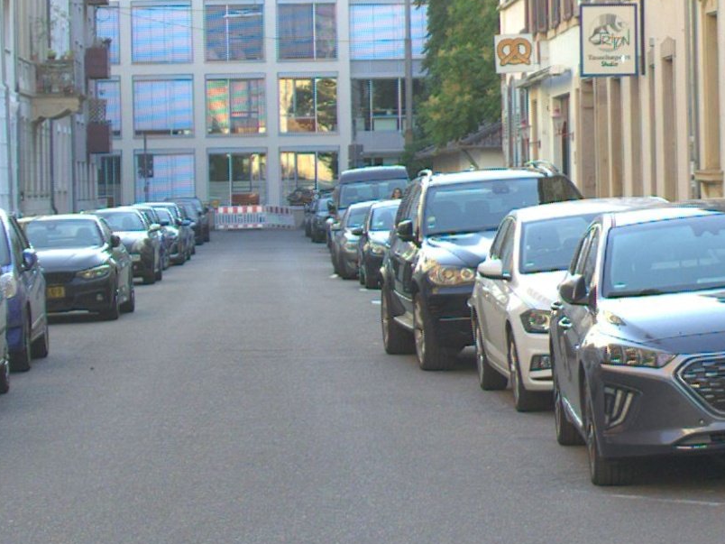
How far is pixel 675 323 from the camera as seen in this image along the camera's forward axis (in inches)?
633

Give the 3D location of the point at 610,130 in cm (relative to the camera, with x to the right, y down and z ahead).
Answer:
(422, -238, 5228)

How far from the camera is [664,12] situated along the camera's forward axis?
42.6 metres

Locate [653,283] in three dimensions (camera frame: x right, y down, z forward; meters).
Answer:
(1.59, 0.06, 16.81)

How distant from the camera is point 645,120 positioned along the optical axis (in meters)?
46.6

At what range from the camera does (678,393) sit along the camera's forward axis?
1577 cm

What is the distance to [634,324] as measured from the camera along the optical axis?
16241 millimetres

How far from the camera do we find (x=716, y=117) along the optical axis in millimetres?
37274

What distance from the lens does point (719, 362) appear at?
15.6m

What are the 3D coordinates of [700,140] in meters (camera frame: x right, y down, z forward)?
(4.32, -1.67, 39.33)

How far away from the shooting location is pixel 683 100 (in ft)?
138

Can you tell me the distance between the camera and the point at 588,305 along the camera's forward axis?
61.3 feet
